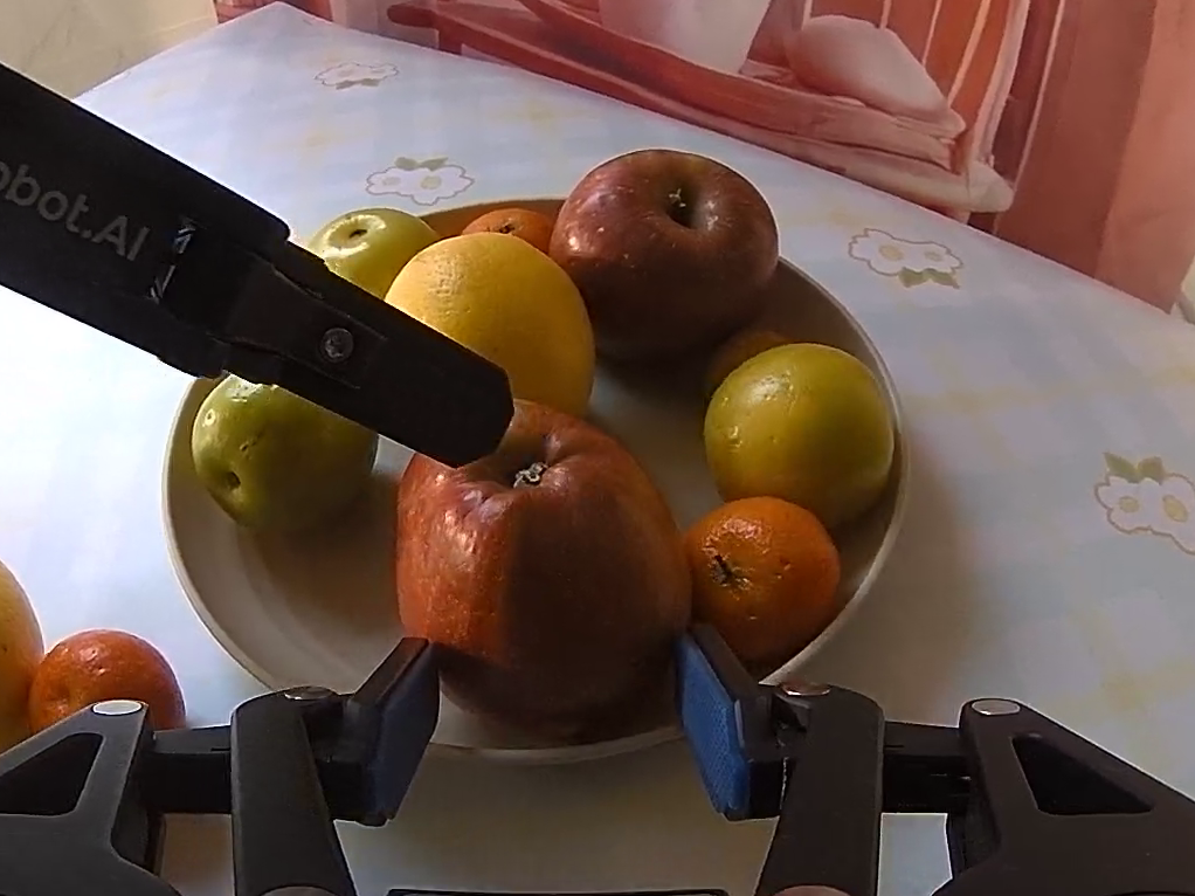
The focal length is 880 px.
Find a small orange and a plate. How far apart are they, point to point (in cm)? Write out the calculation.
Small orange: at (760, 572), depth ~ 17.8 cm
Plate: at (294, 600), depth ~ 21.2 cm
Difference across the image ~ 10.9 cm
Depth difference = 21.2 - 17.8 = 3.4 cm
Total distance = sqrt(difference across the image**2 + depth difference**2) = sqrt(10.9**2 + 3.4**2) = 11.4 cm
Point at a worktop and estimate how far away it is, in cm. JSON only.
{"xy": [1123, 357], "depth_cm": 27.4}
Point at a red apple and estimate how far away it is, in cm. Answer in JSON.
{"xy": [539, 566], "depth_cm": 12.8}
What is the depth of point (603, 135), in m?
0.38
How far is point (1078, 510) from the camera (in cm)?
22.7
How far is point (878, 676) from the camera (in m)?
0.20
